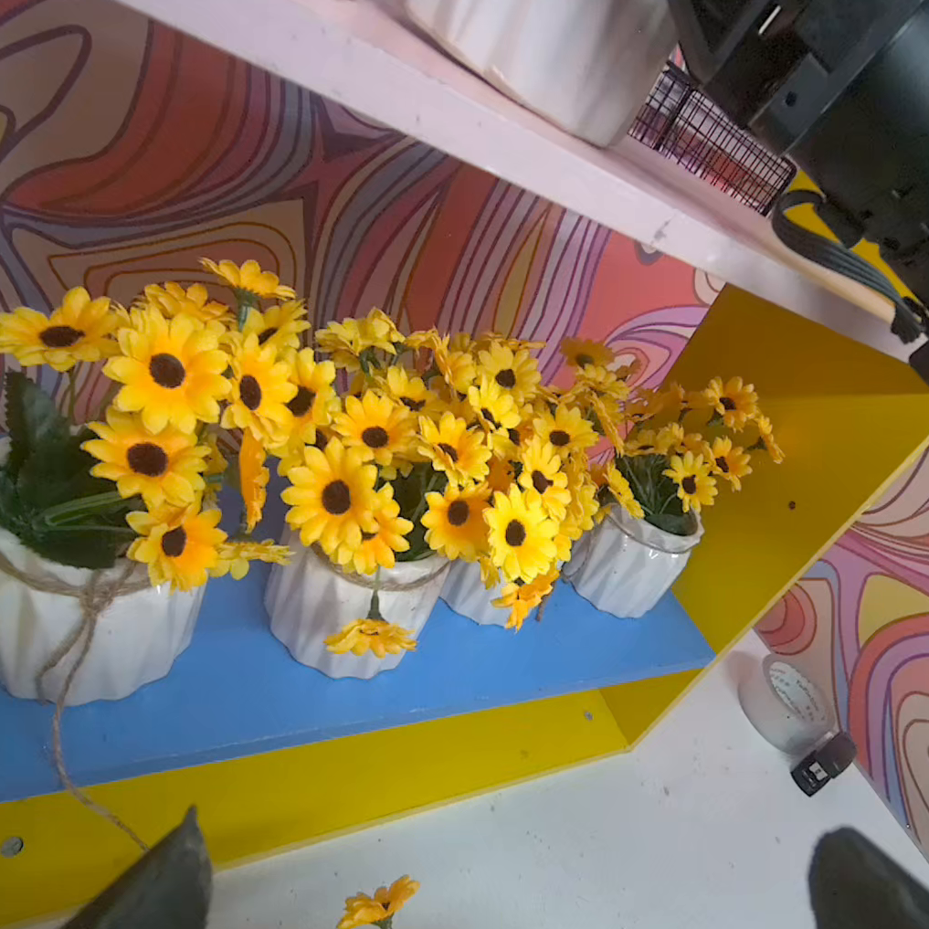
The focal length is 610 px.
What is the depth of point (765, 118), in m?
0.17
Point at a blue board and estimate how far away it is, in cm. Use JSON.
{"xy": [237, 702], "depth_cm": 29.6}
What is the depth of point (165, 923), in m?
0.08
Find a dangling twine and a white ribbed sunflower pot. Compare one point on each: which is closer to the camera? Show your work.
Dangling twine: pixel (110, 585), depth ≈ 22.9 cm
White ribbed sunflower pot: pixel (316, 596), depth ≈ 29.9 cm
Depths: 22.9 < 29.9
Closer to the camera: dangling twine
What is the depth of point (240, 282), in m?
0.24
